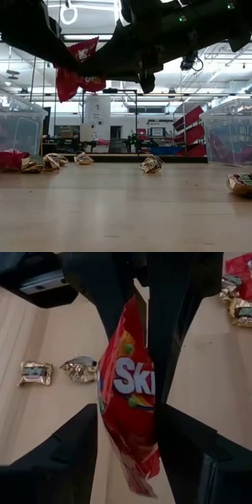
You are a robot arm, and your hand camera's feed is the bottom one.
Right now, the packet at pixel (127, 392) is 2.3cm from the gripper tips.
